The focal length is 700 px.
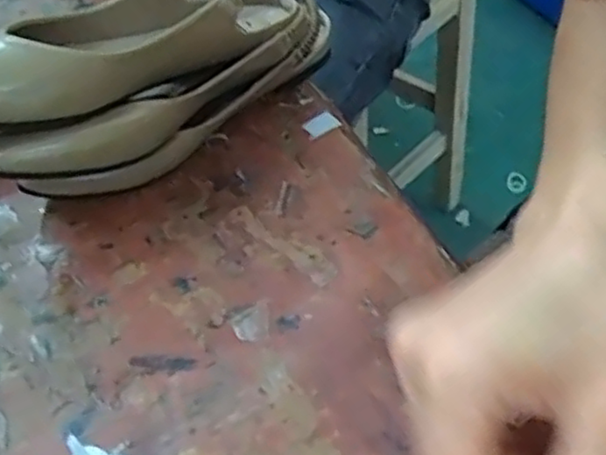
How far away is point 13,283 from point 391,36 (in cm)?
47.0

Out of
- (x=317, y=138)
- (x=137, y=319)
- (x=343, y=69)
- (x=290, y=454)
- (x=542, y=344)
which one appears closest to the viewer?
(x=542, y=344)

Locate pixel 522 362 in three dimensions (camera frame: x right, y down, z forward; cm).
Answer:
(6.3, 3.9, 20.7)

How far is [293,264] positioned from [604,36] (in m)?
0.197

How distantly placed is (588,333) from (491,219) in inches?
52.28

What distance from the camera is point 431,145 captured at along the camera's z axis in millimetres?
1172

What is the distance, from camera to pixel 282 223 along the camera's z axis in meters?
0.419

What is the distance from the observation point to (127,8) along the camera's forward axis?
0.425 meters

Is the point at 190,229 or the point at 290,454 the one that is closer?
the point at 290,454

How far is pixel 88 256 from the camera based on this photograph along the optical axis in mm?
412

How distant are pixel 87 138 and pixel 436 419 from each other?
0.253 m

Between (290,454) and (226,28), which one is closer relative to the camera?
(290,454)

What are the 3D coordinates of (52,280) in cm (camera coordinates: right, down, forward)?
(-14.4, 3.0, 40.0)

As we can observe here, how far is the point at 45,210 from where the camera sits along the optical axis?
433mm

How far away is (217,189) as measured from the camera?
0.442 metres

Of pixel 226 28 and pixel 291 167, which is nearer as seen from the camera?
pixel 226 28

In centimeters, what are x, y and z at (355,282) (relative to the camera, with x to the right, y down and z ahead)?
(2.8, 3.0, 38.5)

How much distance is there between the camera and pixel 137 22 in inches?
17.19

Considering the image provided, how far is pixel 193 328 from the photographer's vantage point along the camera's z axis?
14.79 inches

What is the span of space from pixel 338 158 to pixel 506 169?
3.885ft

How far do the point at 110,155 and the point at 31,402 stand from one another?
0.136m

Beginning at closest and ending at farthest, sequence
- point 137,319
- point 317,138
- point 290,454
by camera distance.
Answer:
point 290,454 < point 137,319 < point 317,138

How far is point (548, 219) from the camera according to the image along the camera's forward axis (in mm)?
255
